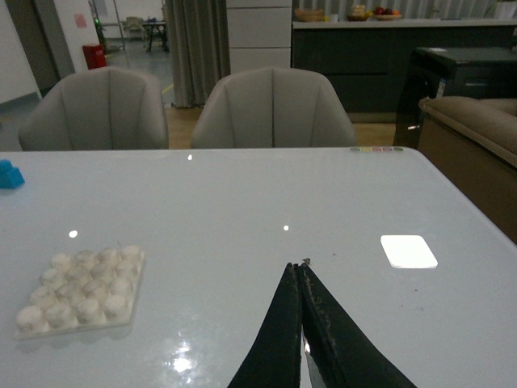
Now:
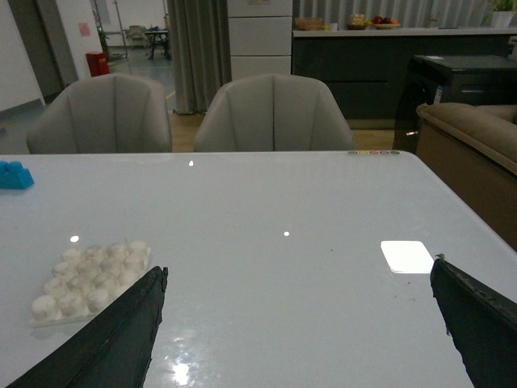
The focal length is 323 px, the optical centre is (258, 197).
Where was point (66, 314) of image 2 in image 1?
[54, 326]
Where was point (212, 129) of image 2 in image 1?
[210, 125]
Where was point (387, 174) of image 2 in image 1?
[390, 172]
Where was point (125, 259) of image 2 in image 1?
[117, 266]
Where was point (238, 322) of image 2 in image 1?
[236, 333]
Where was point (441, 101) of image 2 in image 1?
[444, 94]
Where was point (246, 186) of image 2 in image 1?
[245, 185]
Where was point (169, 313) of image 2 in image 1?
[163, 323]
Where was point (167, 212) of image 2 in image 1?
[162, 213]
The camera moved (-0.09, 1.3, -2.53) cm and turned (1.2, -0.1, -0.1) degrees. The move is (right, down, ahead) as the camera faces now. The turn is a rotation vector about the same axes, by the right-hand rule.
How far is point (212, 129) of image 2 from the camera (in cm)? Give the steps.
Match in image 1: (210, 125)
Lens distortion: small
Corrected for the turn = (210, 125) rotated by (-1.2, 0.1, 0.1) degrees = (211, 132)
Parallax in y = 132 - 129 = 3 px, too small to triangulate
Depth by eye ~ 93.0 cm
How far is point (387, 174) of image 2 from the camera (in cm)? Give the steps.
Match in image 1: (390, 172)
Lens distortion: small
Corrected for the turn = (390, 172) rotated by (-1.2, 0.1, 0.1) degrees = (391, 179)
Parallax in y = 179 - 174 = 5 px, too small to triangulate
Depth by eye ~ 77.2 cm
